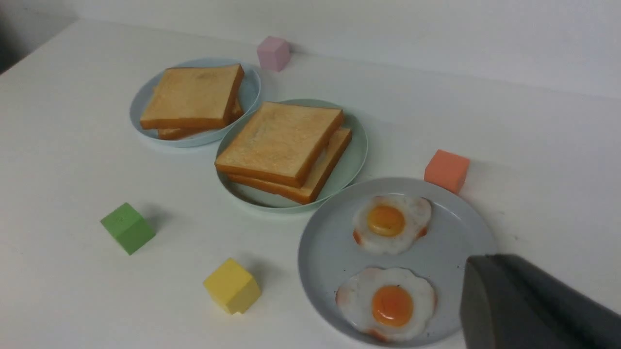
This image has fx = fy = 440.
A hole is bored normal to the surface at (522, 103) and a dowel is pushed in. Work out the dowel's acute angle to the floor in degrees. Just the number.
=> 90
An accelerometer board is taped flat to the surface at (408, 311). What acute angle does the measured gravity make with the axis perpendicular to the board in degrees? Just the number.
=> 12
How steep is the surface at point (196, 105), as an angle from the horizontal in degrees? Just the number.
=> 1
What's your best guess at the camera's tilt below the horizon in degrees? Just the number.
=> 47
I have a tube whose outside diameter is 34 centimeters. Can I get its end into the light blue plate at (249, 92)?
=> No.
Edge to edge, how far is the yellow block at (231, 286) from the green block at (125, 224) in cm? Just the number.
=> 11
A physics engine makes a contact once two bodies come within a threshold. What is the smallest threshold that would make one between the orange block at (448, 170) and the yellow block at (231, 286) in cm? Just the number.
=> 21
